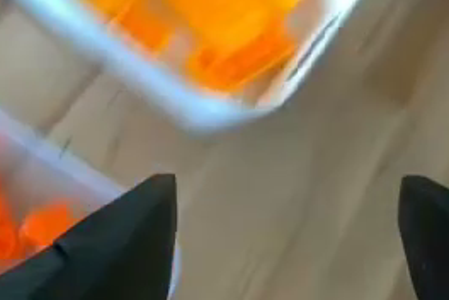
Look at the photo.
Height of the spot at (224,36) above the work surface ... 32 millimetres.
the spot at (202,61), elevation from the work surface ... 27 millimetres.
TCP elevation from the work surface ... 213 millimetres.
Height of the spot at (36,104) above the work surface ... 0 millimetres.
